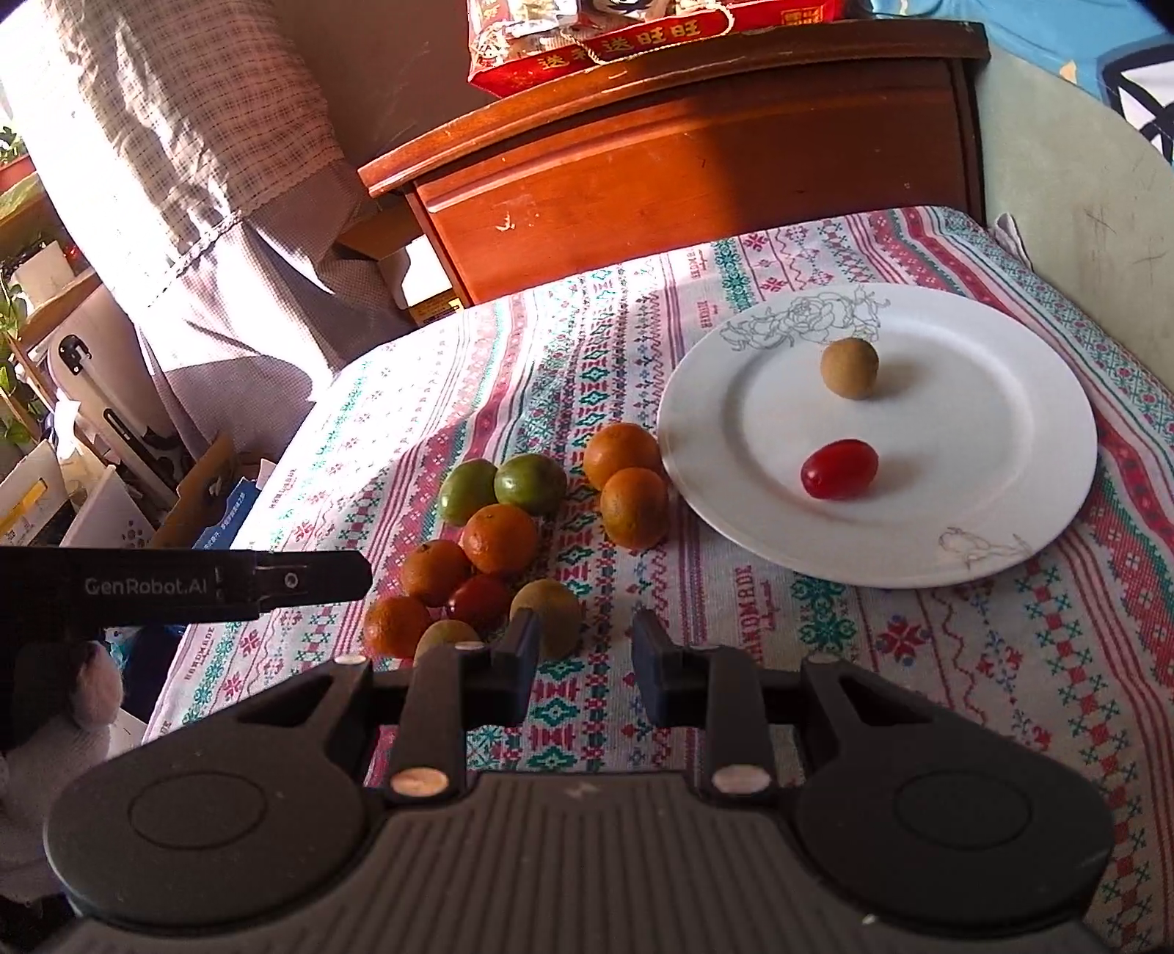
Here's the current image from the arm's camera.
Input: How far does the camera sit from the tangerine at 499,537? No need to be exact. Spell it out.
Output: Nine inches
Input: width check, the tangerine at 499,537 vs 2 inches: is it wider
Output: No
